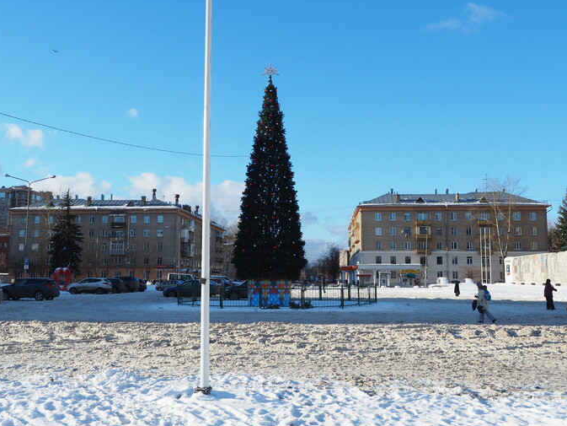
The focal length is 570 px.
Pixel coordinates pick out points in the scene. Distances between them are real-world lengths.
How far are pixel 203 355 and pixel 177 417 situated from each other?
1364 millimetres

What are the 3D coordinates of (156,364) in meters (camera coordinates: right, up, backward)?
(-2.56, -3.05, -11.40)

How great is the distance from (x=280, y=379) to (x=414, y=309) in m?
19.7

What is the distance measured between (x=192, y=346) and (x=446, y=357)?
6091 millimetres

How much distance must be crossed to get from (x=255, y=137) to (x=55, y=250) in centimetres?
5055

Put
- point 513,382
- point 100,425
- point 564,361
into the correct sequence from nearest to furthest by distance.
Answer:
point 100,425
point 513,382
point 564,361

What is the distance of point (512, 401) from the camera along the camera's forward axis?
819cm

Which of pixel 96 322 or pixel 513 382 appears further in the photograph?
pixel 96 322

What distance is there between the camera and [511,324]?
66.2ft

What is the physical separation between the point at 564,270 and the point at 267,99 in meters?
33.7

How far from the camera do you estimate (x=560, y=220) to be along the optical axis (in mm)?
73437

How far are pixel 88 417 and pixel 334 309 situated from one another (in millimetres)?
22003

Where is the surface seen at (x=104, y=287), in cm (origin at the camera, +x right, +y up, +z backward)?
(-1516, -626, -4773)

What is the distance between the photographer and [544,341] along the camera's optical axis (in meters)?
15.3

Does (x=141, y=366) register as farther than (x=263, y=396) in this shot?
Yes

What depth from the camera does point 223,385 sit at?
8.90 meters

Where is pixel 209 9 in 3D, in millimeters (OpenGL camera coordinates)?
(-1166, 3186, -8901)

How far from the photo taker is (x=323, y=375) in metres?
10.3

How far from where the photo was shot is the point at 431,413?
24.1 ft

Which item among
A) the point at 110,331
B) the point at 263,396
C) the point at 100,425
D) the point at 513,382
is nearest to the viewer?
the point at 100,425

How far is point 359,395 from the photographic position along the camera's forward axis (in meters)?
8.48

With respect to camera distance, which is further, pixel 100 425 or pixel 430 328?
pixel 430 328

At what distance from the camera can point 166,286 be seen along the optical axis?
52268mm
